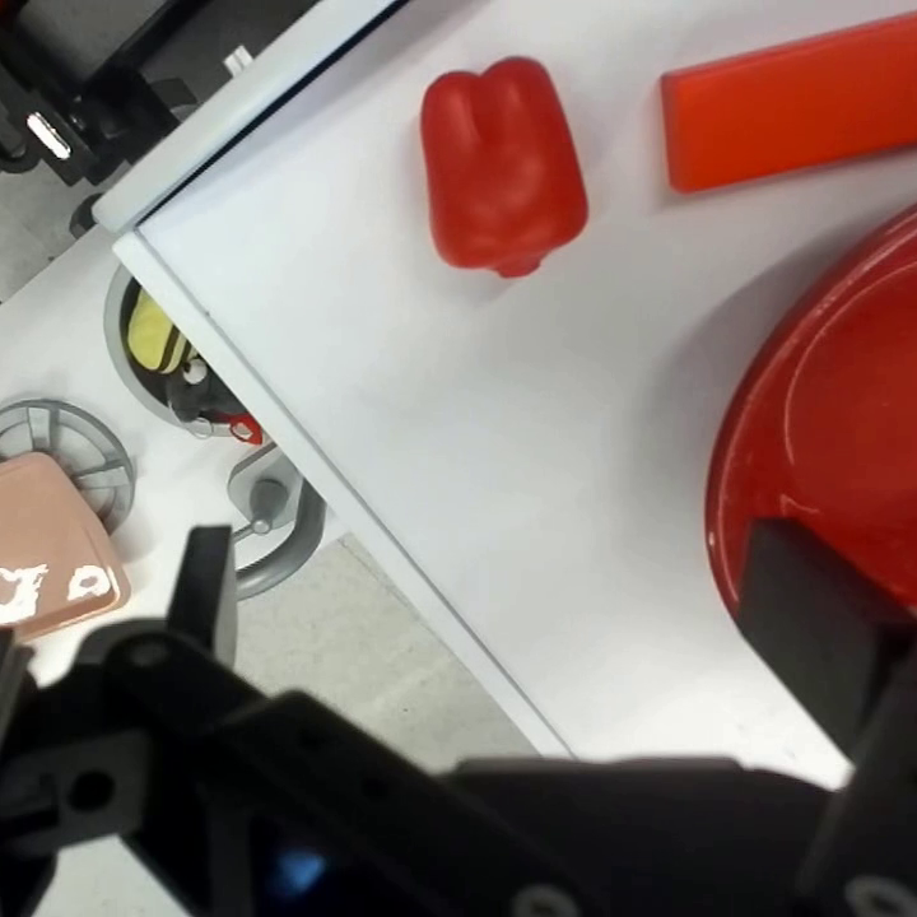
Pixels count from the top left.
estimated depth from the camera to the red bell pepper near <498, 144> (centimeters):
22
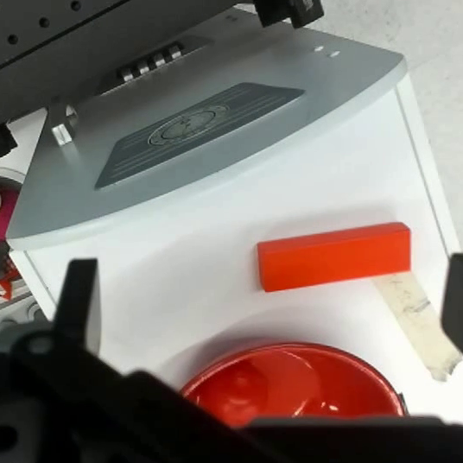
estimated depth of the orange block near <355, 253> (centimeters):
39
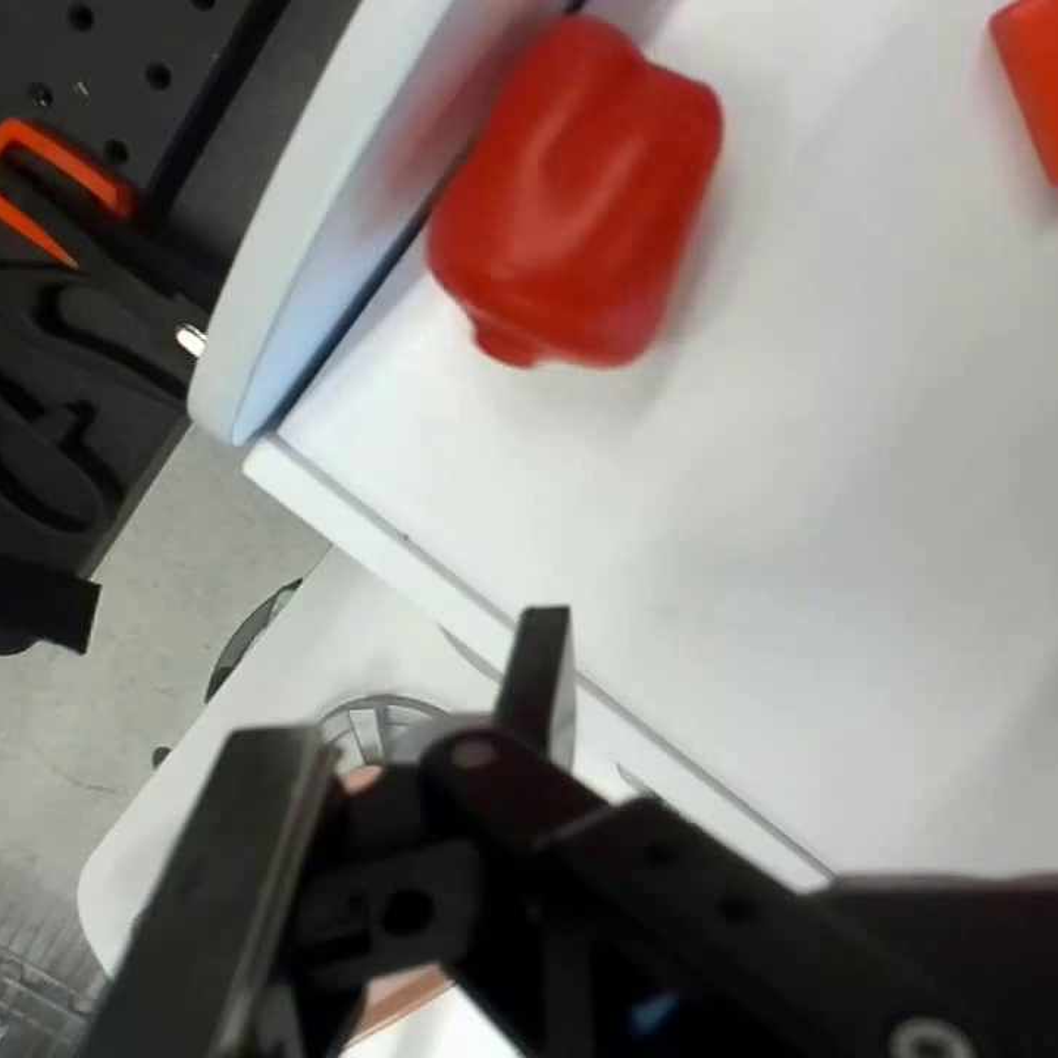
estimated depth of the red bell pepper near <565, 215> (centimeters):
17
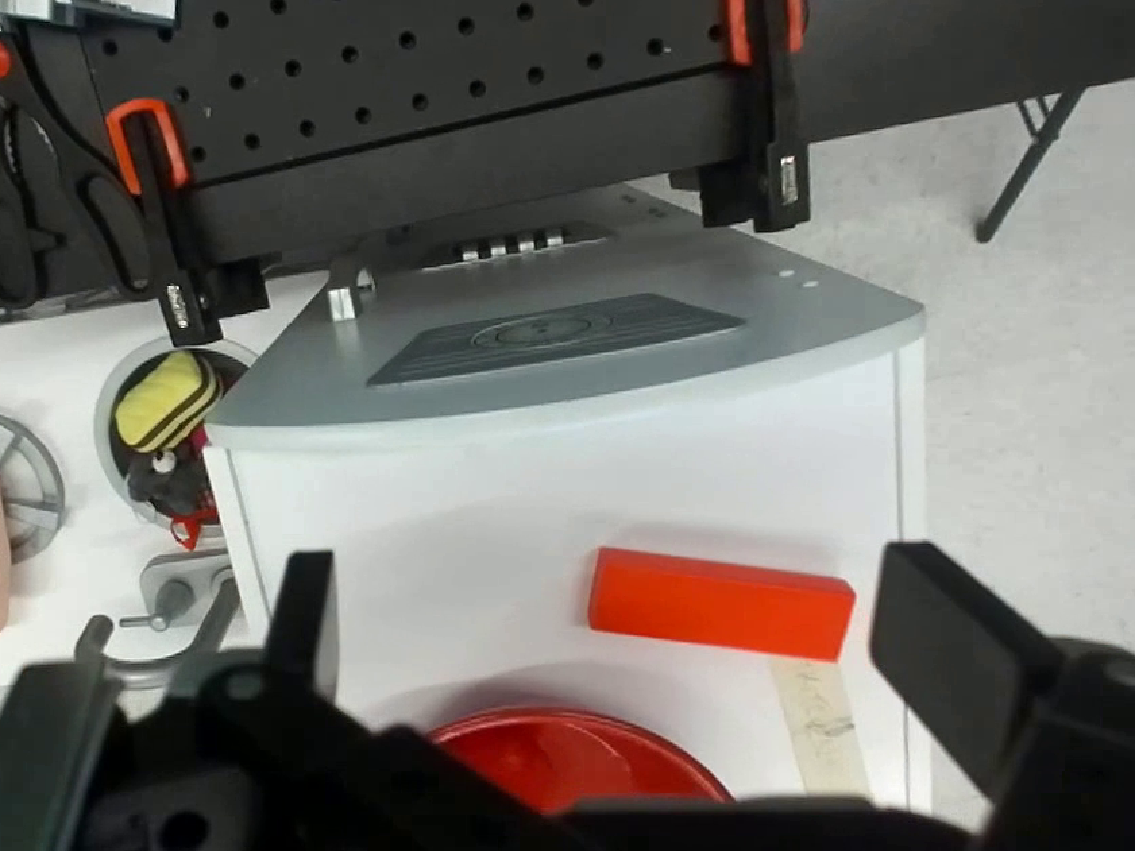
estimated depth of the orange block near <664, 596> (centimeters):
36
